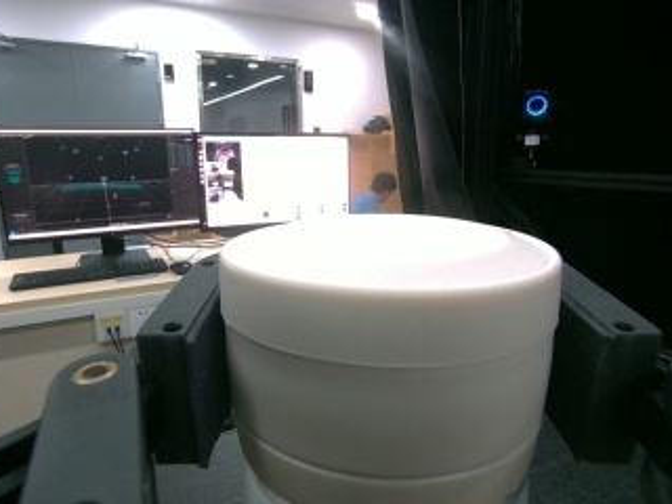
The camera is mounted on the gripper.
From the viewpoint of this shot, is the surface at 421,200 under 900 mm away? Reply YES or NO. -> NO
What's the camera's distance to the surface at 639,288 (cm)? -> 124.7 cm
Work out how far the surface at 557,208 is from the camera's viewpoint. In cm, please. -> 139.9 cm
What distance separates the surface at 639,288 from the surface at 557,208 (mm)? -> 315 mm
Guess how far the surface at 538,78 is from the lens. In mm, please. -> 1288 mm
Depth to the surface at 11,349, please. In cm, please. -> 113.3 cm
